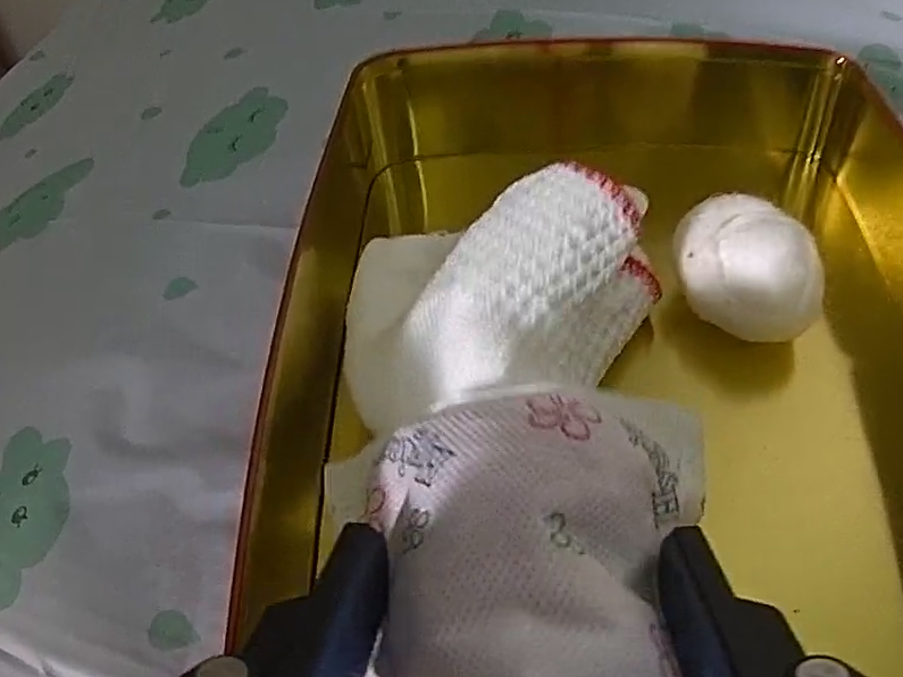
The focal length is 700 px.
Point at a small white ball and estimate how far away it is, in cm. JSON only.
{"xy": [750, 268], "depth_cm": 18.2}
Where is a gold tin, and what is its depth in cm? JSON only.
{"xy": [895, 483], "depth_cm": 17.2}
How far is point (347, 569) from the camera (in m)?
0.10
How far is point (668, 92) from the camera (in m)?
0.23
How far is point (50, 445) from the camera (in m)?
0.18
